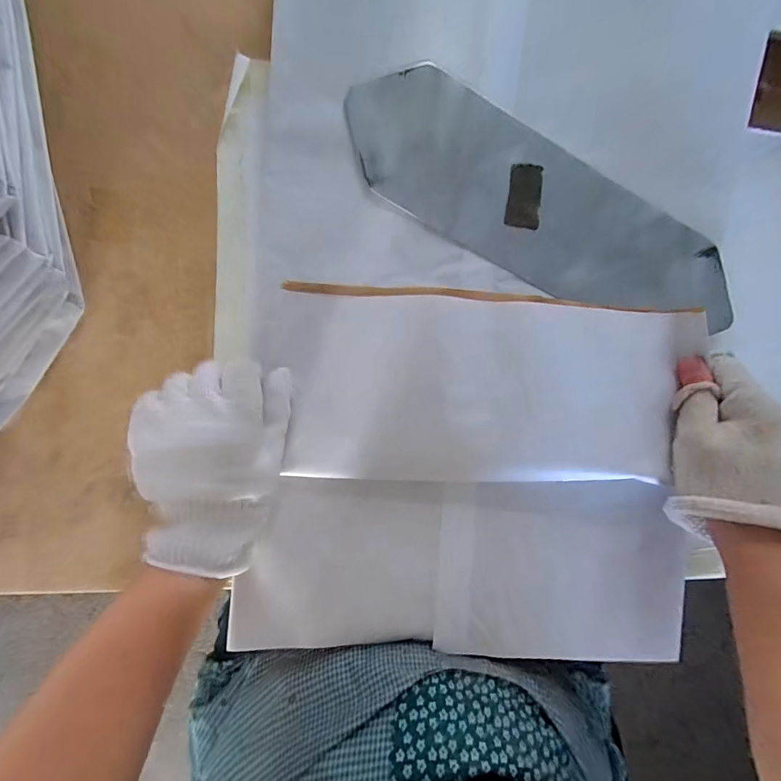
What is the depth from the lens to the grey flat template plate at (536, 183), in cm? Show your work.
Edges: (346, 93), (722, 332)
Real size across the view: about 33.3 cm
Size in pixels = sqrt((722 - 346)^2 + (332 - 93)^2) = 446 px
Focal length: about 420 px
Distance = focal length * real size / size in pixels = 420 * 33.3 / 446 = 31.4 cm
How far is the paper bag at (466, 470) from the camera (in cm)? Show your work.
Edges: (233, 581), (685, 578)
Real size across the view: about 34.1 cm
Size in pixels = sqrt((685 - 233)^2 + (581 - 578)^2) = 452 px
Distance = focal length * real size / size in pixels = 420 * 34.1 / 452 = 31.7 cm
